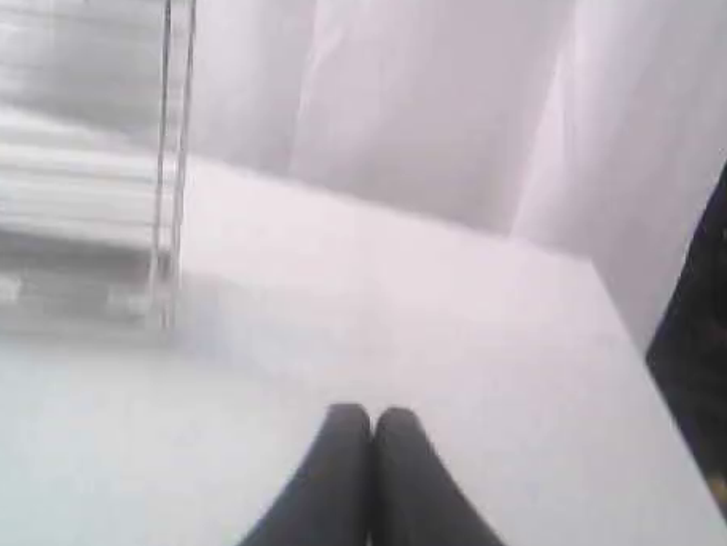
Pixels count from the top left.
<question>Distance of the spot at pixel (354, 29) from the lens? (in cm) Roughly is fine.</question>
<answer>I'd estimate 72 centimeters.</answer>
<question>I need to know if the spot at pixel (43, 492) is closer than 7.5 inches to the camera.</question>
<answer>no</answer>
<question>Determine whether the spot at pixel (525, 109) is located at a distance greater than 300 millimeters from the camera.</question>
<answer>yes</answer>
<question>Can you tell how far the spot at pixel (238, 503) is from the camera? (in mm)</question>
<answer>Close to 386 millimeters.</answer>
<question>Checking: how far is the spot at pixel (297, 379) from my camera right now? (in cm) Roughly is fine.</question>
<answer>49 centimeters from the camera.</answer>
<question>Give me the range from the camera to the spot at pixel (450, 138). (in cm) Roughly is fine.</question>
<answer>Around 76 centimeters.</answer>
